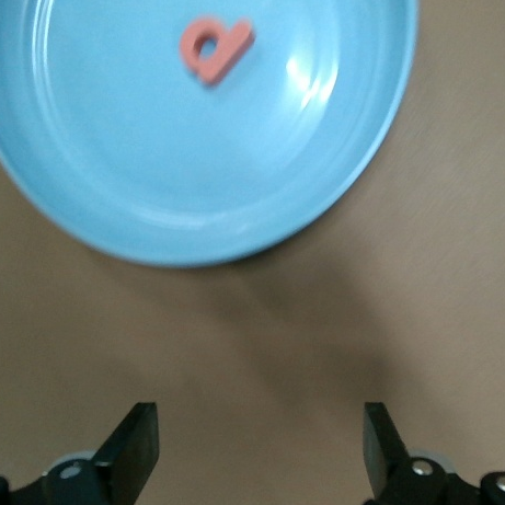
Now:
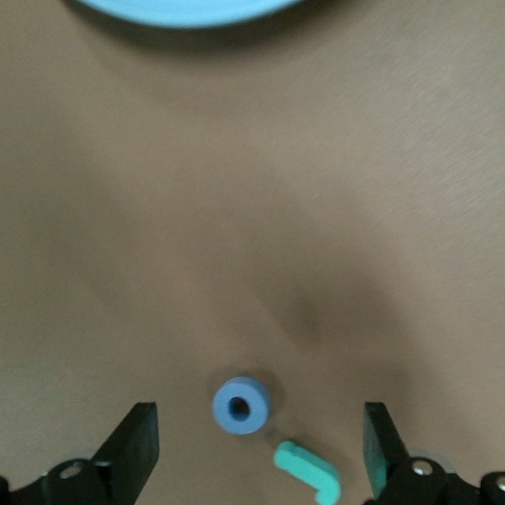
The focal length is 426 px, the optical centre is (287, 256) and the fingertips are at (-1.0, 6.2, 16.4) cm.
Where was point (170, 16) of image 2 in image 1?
[183, 258]
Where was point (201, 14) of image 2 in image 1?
[209, 253]
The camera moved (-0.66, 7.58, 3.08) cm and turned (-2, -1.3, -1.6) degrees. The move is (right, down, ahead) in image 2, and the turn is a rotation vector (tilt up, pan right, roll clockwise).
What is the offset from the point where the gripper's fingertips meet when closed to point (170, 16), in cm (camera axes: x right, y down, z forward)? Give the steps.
Match in image 1: (183, 258)
Lens distortion: small
Corrected for the turn = (183, 258) rotated by (2, 1.3, 1.6) degrees = (193, 240)
Disparity in y = 240 - 16 = 224 px
Pixels from centre = 240 - 256 = -16 px
Depth = (focal length * move down - pixels from centre * move ahead) / disparity = (426 * 7.58 - (-16) * 3.08) / 224 = (3229.08 - (-49.28)) / 224 = 3278.36 / 224 = 14.6 cm
Right of the camera = (x - centre x) * depth / focal length = (170 - 287) * 14.6 / 426 = -4.0 cm
Down from the camera = (y - centre y) * depth / focal length = (16 - 256) * 14.6 / 426 = -8.2 cm
Offset = (right, down, depth) - fingertips = (-4.0, -8.2, 14.6) - (-1.0, 6.2, 16.4) = (-3.0, -14.4, -1.8) cm
Is that point where the fingertips would close? no
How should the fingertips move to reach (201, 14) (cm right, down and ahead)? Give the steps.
Match in image 1: (209, 253)
Lens distortion: small
Corrected for the turn = (209, 253) rotated by (2, 1.3, 1.6) degrees = (219, 236)
Disparity in y = 236 - 14 = 222 px
Pixels from centre = 236 - 256 = -20 px
Depth = (focal length * move down - pixels from centre * move ahead) / disparity = (426 * 7.58 - (-20) * 3.08) / 222 = (3229.08 - (-61.6)) / 222 = 3290.68 / 222 = 14.8 cm
Right of the camera = (x - centre x) * depth / focal length = (201 - 287) * 14.8 / 426 = -3.0 cm
Down from the camera = (y - centre y) * depth / focal length = (14 - 256) * 14.8 / 426 = -8.4 cm
Offset = (right, down, depth) - fingertips = (-3.0, -8.4, 14.8) - (-1.0, 6.2, 16.4) = (-2.0, -14.6, -1.6) cm
Is that point where the fingertips would close? no
